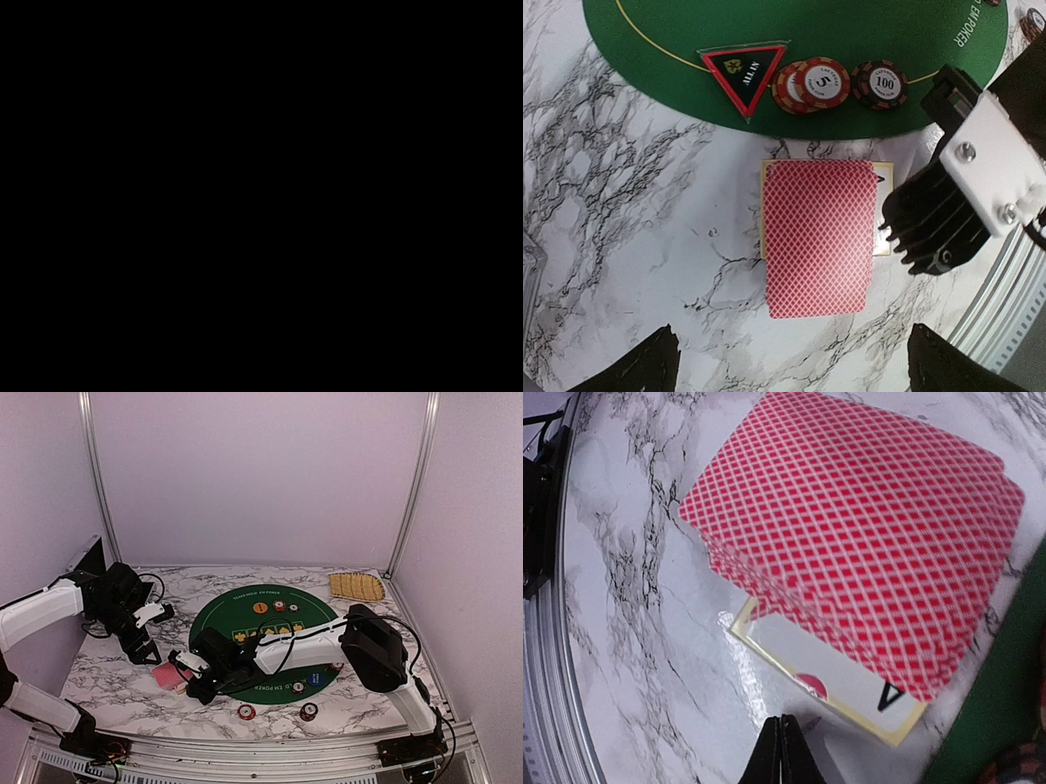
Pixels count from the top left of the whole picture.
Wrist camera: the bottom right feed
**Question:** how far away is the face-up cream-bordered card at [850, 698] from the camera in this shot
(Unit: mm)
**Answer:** 74 millimetres

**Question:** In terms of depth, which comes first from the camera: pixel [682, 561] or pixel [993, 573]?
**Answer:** pixel [993, 573]

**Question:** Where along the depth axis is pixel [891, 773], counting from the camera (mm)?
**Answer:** 81 millimetres

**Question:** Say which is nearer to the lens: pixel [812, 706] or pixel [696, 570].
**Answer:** pixel [812, 706]

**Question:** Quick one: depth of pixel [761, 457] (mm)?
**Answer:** 82 millimetres

